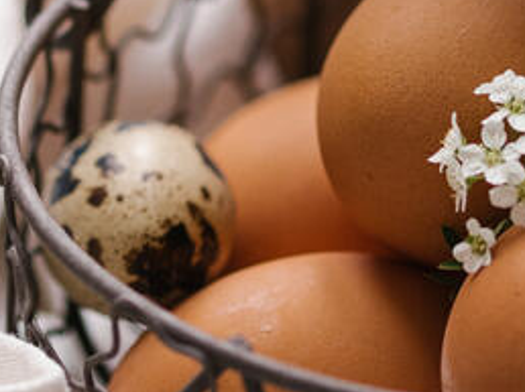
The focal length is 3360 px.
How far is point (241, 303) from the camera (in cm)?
45.3
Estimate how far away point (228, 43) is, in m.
0.544
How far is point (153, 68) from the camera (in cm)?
53.7
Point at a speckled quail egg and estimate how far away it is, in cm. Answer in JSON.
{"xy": [143, 210], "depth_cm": 46.2}
